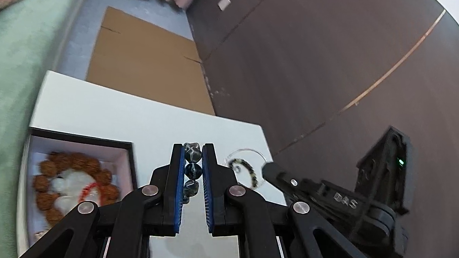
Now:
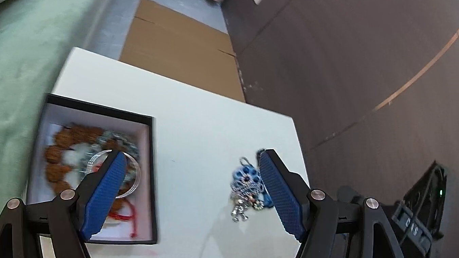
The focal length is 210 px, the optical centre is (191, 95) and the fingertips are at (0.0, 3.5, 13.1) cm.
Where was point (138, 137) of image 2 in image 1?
[118, 161]
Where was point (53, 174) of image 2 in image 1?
[43, 202]
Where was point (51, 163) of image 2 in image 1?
[40, 192]
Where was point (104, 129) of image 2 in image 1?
[86, 155]
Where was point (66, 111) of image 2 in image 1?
[49, 141]
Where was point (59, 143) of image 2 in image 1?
[46, 173]
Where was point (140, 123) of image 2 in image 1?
[119, 149]
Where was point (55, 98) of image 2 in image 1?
[38, 131]
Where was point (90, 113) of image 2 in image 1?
[71, 142]
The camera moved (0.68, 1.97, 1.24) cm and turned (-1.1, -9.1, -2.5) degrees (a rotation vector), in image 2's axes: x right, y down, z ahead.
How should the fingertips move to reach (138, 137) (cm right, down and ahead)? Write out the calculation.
Match in image 1: (118, 161)
Lens distortion: too large to triangulate
Estimated depth ≈ 20.0 cm
Right of the camera ≈ -5.3 cm
Down from the camera ≈ 4.1 cm
Offset = (right, down, depth) − fingertips = (-5.3, 4.1, 20.0) − (0.0, 3.5, 13.1) = (-5.3, 0.6, 6.9) cm
Between the fingers? no
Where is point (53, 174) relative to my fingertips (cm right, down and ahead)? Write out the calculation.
Match in image 1: (43, 202)
Lens distortion: too large to triangulate
Estimated depth ≈ 13.9 cm
Right of the camera ≈ -11.7 cm
Down from the camera ≈ 6.6 cm
Offset = (right, down, depth) − fingertips = (-11.7, 6.6, 13.9) − (0.0, 3.5, 13.1) = (-11.7, 3.1, 0.8) cm
Between the fingers? no
